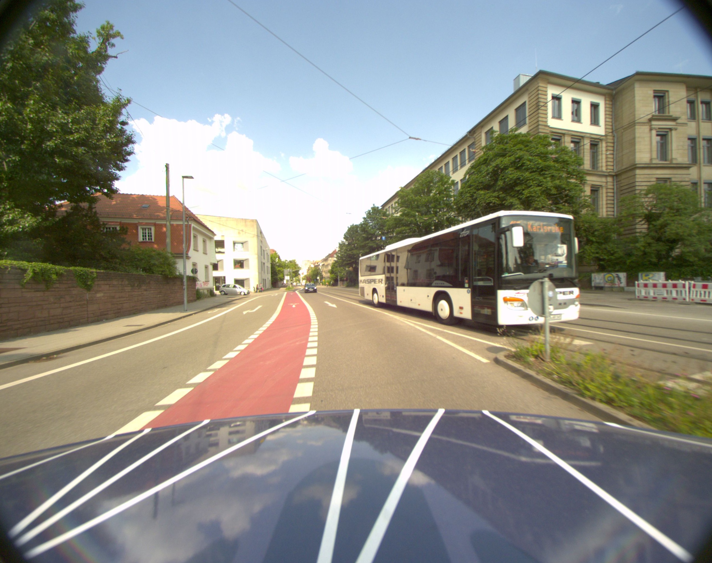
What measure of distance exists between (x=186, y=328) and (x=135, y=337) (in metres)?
1.67

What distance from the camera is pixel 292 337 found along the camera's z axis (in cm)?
806

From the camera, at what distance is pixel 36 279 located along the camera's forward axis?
349 inches

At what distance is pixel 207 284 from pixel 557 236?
108 ft

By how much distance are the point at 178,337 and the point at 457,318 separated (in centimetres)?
958

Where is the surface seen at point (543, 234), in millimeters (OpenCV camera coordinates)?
(4610, -1239, 6207)

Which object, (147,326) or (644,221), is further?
(644,221)

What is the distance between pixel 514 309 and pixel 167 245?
2523 centimetres

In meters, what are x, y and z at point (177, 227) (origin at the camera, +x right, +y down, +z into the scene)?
(-17.26, -5.46, 23.99)

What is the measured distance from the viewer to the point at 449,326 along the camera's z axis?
25.6 feet

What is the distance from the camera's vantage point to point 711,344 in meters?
5.56

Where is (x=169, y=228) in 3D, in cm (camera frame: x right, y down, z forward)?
(-1595, -474, 2120)

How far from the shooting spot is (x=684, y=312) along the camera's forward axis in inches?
413

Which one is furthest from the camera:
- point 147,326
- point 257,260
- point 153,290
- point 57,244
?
point 257,260

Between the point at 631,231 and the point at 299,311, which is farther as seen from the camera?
the point at 631,231

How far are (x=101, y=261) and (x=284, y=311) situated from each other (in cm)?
1154

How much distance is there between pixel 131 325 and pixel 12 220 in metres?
5.36

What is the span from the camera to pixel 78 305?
10.6 metres

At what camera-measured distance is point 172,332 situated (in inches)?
400

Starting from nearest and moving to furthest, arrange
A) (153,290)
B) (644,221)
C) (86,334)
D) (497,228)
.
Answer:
(497,228), (86,334), (153,290), (644,221)

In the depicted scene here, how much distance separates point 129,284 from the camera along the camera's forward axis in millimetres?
13964

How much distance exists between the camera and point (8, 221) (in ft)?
30.4

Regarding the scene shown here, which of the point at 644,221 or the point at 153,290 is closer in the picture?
the point at 153,290
